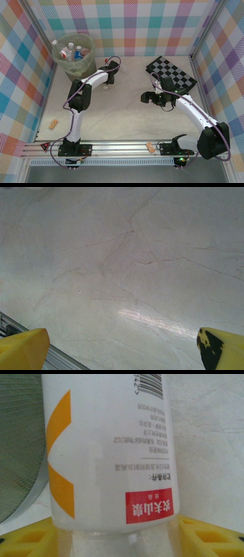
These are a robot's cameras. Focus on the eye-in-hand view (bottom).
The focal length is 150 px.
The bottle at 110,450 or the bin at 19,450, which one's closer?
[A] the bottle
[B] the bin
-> [A] the bottle
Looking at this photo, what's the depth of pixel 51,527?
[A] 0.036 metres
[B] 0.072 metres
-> [B] 0.072 metres
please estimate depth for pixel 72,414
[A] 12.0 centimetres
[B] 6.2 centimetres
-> [B] 6.2 centimetres
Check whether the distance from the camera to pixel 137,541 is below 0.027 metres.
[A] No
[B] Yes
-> [A] No
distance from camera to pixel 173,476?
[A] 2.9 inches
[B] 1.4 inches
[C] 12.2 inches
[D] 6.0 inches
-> [A] 2.9 inches
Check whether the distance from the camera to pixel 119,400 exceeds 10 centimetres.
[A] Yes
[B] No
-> [B] No
